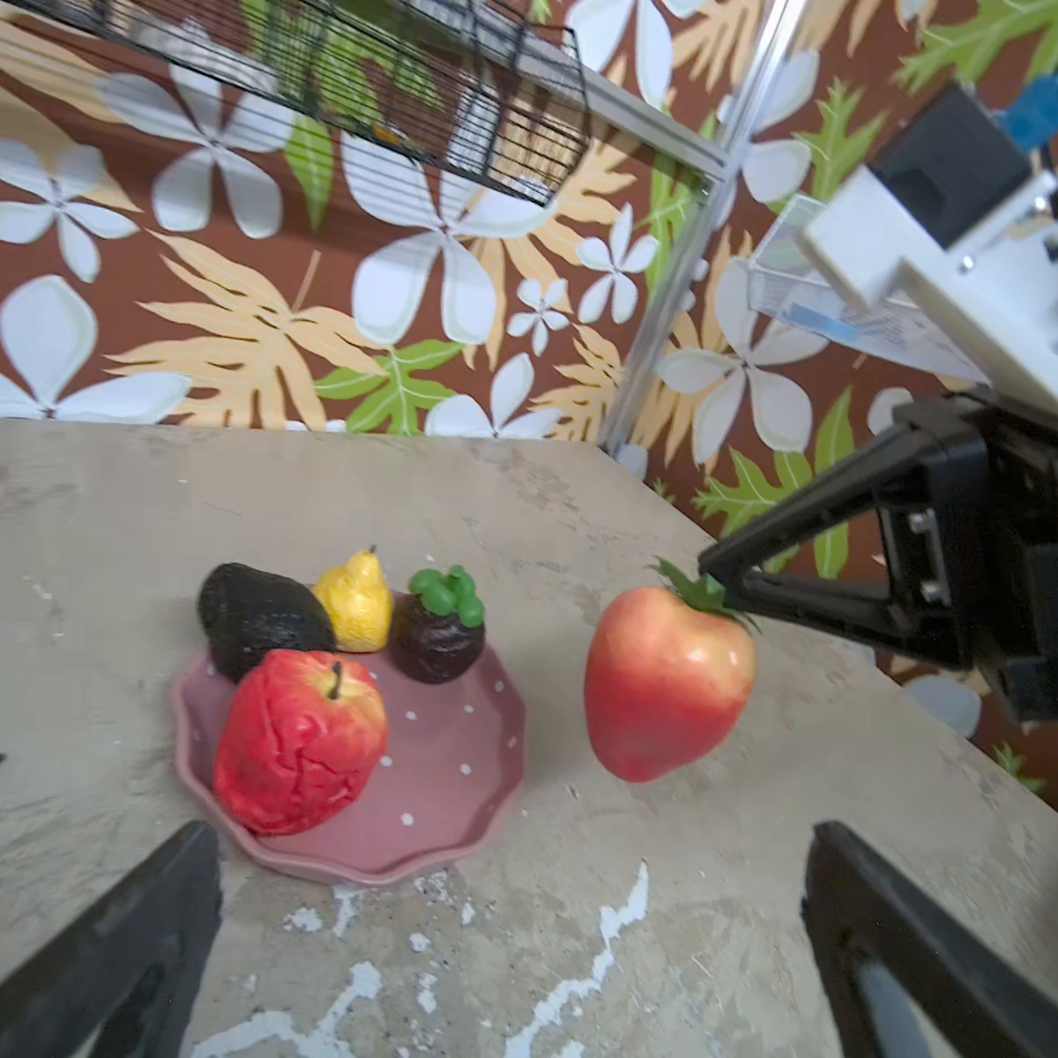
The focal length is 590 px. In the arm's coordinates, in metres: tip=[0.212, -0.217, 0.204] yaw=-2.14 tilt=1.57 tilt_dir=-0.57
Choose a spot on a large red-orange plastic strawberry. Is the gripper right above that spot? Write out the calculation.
Large red-orange plastic strawberry: at (669, 681)
Where the gripper would land: below the image
Error right in the image ≈ 0.071 m
Error up in the image ≈ 0.100 m
Image right, in the arm's axes = (cos(yaw), sin(yaw)) = (cos(-2.14), sin(-2.14)) = (-0.539, -0.842)
Image up, in the arm's axes = (-sin(yaw), cos(yaw)) = (0.842, -0.539)
Move = error right × image right + error up × image up = 0.071 × (-0.539, -0.842) + 0.100 × (0.842, -0.539) = (0.046, -0.114) m
New position = tip + move = (0.212, -0.217) + (0.046, -0.114) = (0.258, -0.331) m
Length of the move = √(0.046² + (-0.114)²) = 0.123 m
Lined up (within 0.02 m)? 0.123 ≥ 0.02, so no
